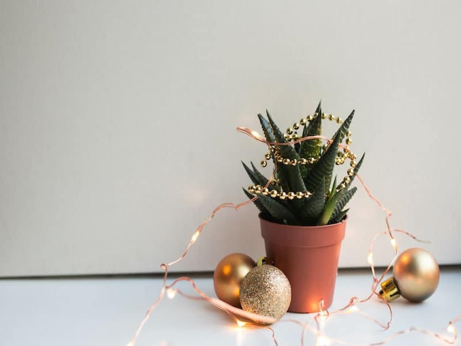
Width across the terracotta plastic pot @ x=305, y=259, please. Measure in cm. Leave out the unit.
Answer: 5.9
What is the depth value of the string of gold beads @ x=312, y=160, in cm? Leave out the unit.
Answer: 49.2
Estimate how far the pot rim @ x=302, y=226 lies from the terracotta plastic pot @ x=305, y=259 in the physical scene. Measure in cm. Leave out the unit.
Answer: 2.4
